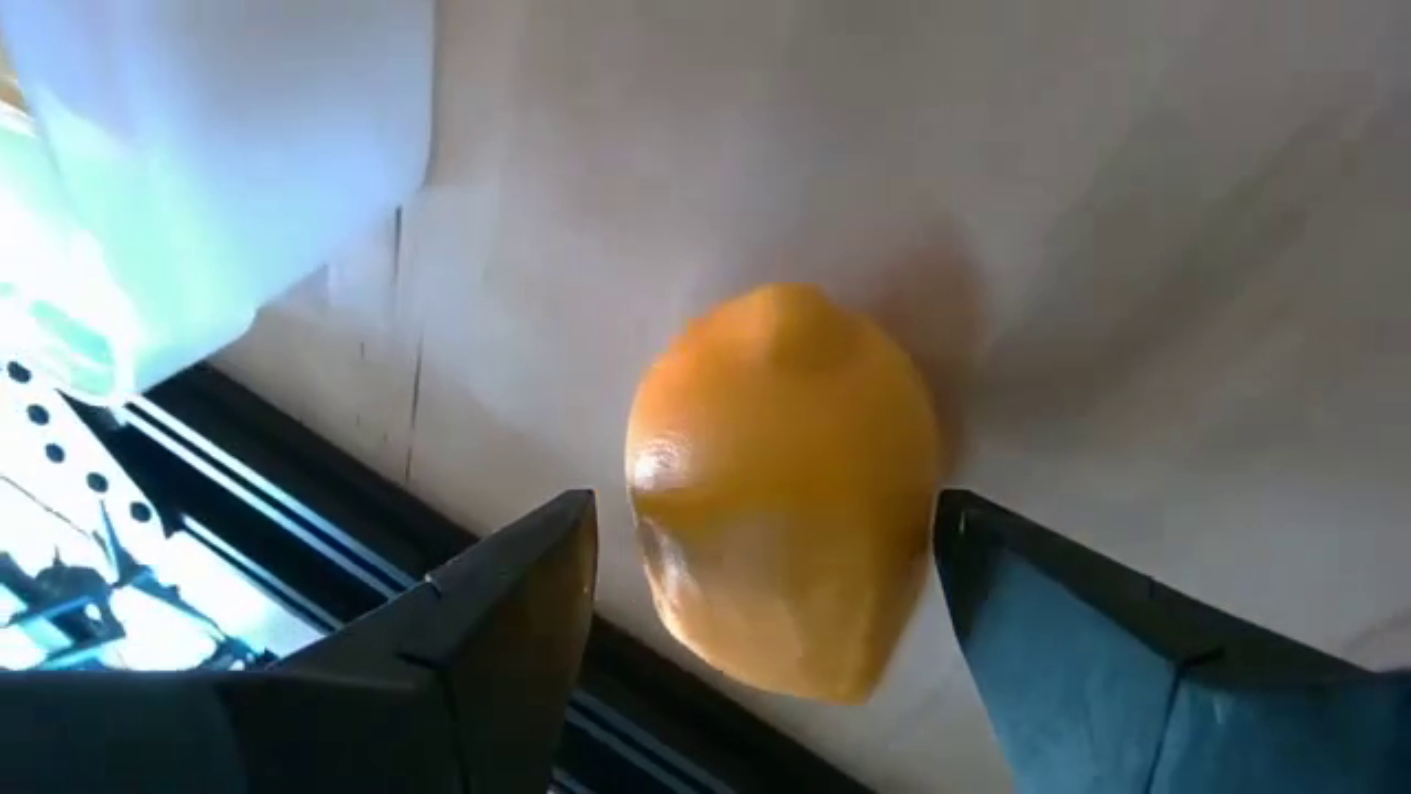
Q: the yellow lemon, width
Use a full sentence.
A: The breadth of the yellow lemon is about 4.5cm.
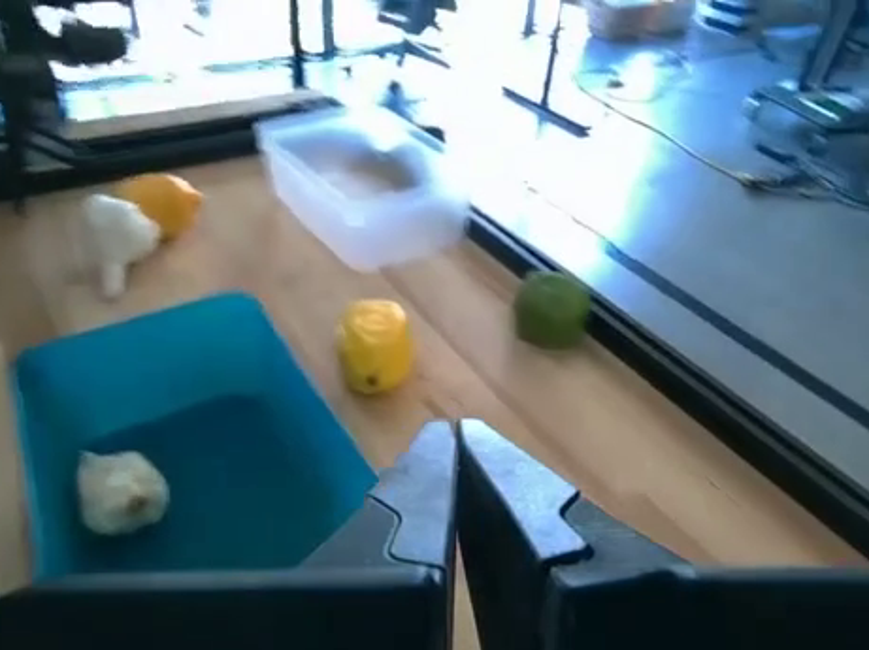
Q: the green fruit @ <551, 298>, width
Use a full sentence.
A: The breadth of the green fruit @ <551, 298> is about 4.8cm.
